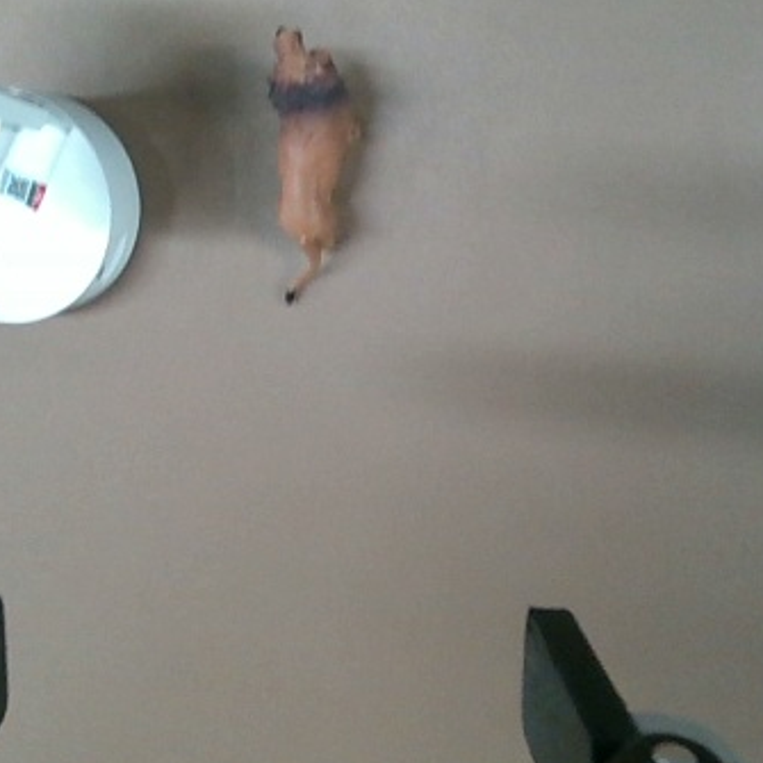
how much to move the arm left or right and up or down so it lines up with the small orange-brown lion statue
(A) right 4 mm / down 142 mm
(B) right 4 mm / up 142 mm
(B) right 4 mm / up 142 mm
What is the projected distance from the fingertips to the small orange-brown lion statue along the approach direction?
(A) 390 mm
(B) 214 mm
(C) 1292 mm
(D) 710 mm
(B) 214 mm
